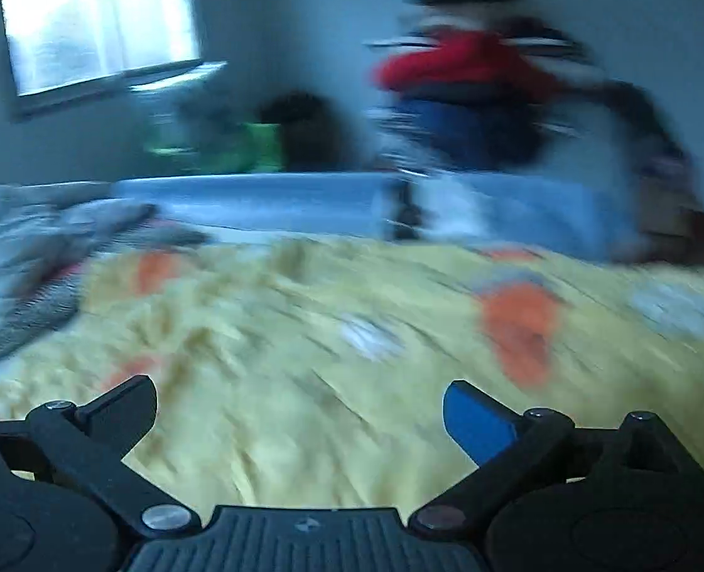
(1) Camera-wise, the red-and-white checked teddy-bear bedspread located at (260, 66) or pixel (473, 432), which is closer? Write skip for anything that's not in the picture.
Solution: skip
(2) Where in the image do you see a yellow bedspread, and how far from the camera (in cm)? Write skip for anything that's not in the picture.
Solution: (312, 366), 42.1 cm
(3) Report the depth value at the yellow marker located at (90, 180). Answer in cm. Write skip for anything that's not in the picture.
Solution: skip
